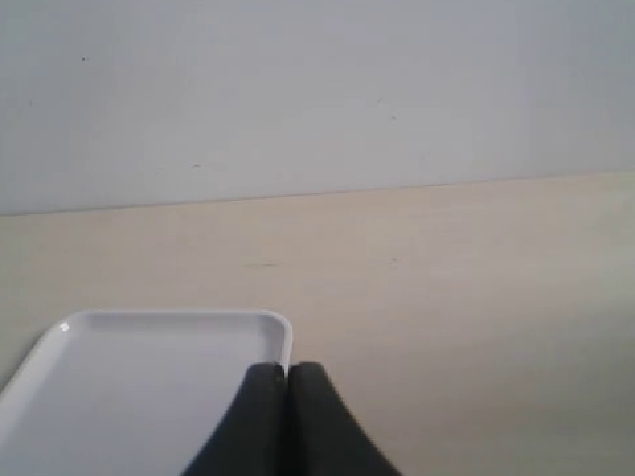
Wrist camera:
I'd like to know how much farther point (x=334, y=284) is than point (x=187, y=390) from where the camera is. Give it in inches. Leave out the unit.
4.1

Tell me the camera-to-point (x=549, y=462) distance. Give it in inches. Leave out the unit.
15.1

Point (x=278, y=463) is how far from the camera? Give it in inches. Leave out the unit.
3.5

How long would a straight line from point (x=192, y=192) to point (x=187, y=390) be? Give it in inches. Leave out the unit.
11.9

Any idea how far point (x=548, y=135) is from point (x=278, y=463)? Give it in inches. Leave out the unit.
25.9

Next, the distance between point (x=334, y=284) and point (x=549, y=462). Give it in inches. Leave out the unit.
8.8

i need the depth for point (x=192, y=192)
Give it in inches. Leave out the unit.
27.6

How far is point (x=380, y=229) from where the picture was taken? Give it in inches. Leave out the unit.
25.0

